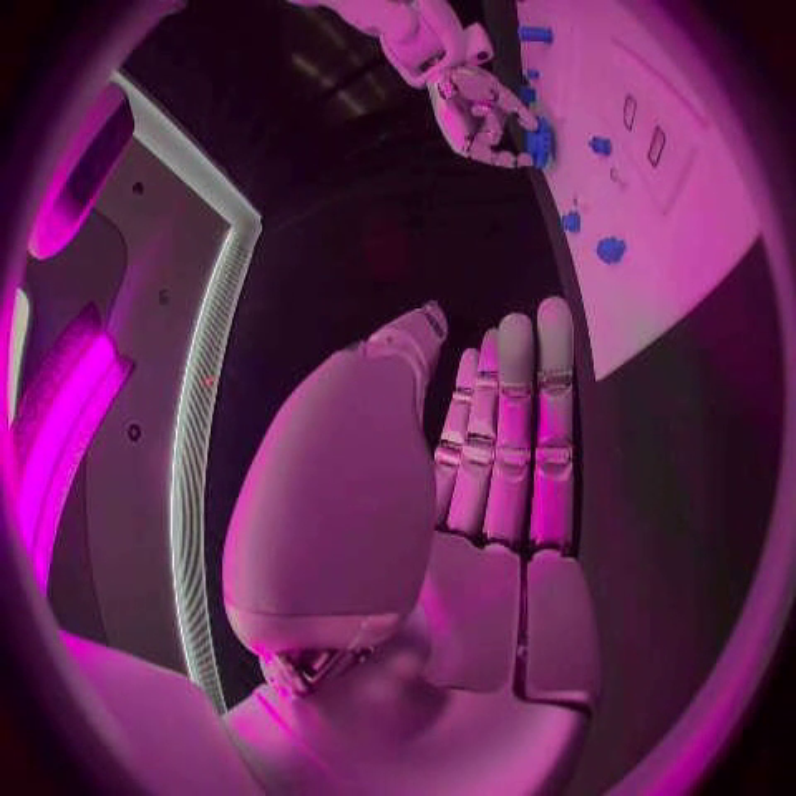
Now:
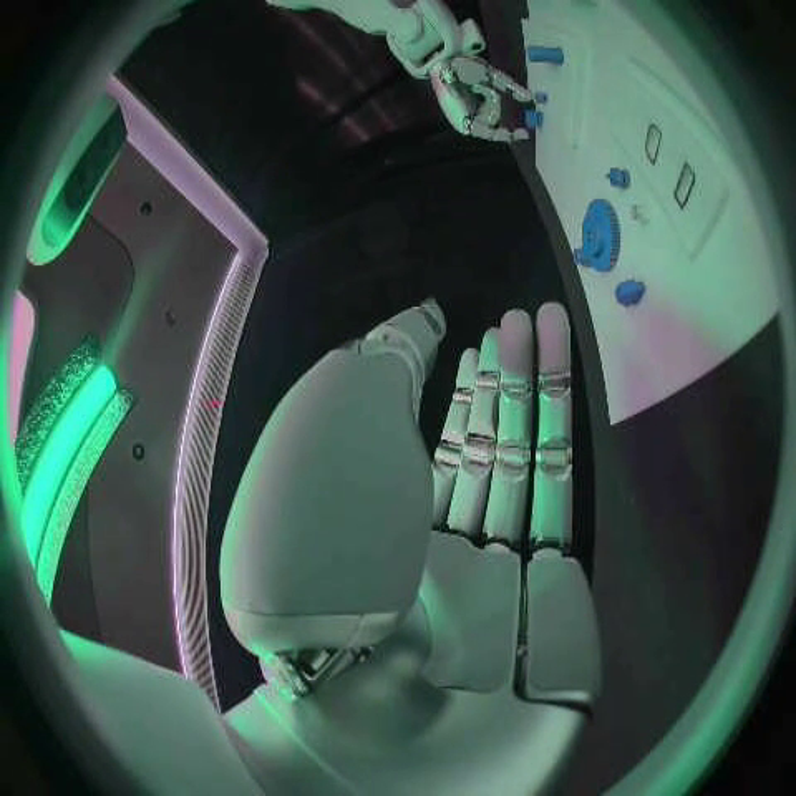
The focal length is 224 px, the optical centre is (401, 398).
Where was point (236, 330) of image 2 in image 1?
[230, 307]
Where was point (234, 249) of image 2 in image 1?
[227, 225]
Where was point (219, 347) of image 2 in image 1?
[213, 324]
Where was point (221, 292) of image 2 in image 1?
[214, 269]
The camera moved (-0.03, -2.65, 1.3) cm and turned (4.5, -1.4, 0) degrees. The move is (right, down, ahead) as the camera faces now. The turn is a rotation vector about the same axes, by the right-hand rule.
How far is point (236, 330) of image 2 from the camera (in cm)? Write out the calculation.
In image 1: (230, 307)
Lens distortion: too large to triangulate
Depth by eye ≈ 129.8 cm
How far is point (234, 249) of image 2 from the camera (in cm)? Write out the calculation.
In image 1: (227, 225)
Lens distortion: too large to triangulate
Depth by eye ≈ 125.6 cm
